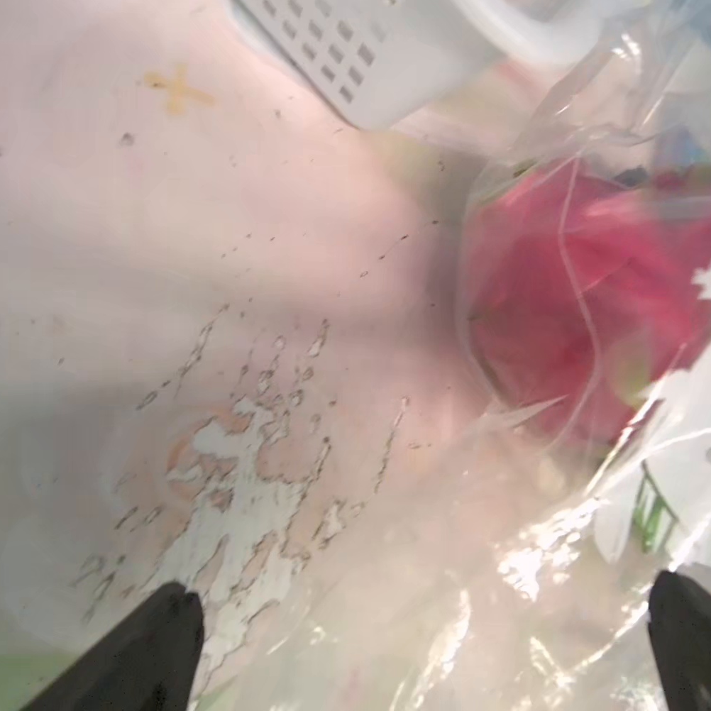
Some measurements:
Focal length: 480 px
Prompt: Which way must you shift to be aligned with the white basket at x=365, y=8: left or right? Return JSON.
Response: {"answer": "left"}

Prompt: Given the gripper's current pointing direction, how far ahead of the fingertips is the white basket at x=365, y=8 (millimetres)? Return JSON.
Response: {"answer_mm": 133}

